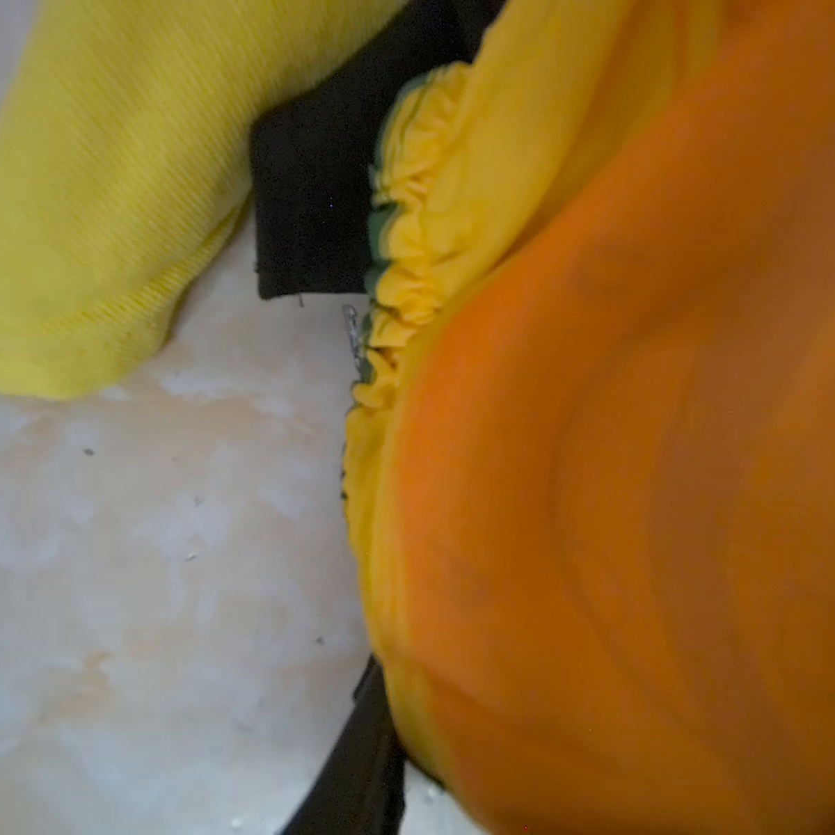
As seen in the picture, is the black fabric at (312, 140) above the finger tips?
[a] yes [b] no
a
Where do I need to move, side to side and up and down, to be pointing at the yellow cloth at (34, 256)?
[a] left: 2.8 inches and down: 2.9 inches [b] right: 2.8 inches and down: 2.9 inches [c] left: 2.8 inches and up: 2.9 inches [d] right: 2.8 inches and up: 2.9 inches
c
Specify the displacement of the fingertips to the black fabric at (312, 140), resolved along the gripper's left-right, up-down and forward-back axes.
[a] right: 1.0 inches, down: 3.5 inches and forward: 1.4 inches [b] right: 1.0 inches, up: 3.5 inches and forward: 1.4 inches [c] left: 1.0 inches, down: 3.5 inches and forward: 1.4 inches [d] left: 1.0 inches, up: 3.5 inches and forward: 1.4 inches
d
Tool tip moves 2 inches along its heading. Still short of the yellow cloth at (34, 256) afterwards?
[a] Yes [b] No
b
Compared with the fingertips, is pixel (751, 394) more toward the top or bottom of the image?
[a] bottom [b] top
b
